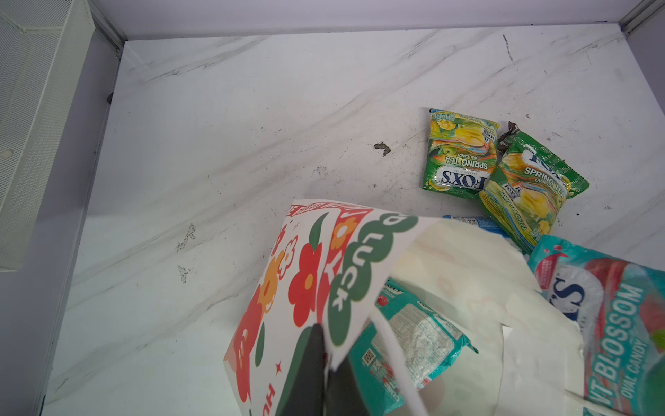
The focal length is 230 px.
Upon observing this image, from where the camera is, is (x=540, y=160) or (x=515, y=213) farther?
(x=540, y=160)

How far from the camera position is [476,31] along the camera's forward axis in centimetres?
52.4

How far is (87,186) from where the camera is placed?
0.415m

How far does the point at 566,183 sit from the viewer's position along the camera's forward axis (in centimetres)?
39.2

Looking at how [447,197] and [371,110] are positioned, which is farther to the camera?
[371,110]

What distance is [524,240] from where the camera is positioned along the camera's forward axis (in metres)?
0.368

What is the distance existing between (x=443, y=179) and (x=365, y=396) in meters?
0.359

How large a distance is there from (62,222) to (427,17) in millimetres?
786

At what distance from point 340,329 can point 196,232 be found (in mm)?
390

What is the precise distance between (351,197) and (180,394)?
37.3cm

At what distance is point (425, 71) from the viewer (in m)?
0.491

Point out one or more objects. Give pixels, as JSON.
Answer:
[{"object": "blue wrapper", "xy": [475, 221]}]

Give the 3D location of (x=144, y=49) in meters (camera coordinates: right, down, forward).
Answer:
(-0.389, -0.310, 0.500)

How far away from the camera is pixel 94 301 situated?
0.363 metres

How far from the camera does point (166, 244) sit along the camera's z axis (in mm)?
388

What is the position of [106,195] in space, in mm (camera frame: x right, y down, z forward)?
(-386, -15, 411)

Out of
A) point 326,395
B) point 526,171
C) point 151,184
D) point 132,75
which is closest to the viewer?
point 326,395

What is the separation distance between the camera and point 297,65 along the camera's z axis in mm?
493
